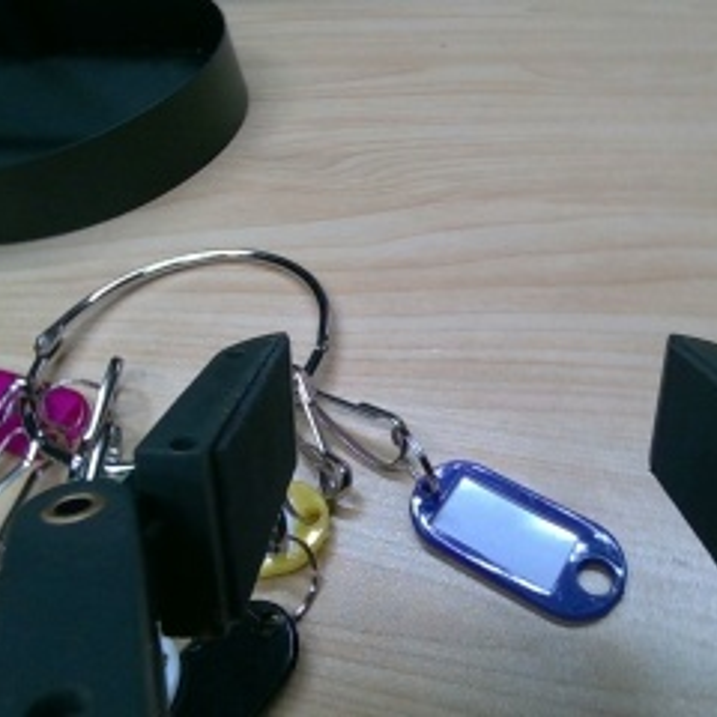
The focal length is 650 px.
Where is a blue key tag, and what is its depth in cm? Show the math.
Pixel: (515, 536)
Opposite edges: (416, 490), (621, 593)
Apparent span = sqrt((621 - 416)**2 + (593 - 490)**2) = 229 px
Real span ~ 4.7 cm
Depth = focal length * real span / apparent span = 650 * 4.7 / 229 = 13.3 cm
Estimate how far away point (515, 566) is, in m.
0.131
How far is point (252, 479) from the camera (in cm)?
8.0
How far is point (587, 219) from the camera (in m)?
0.206
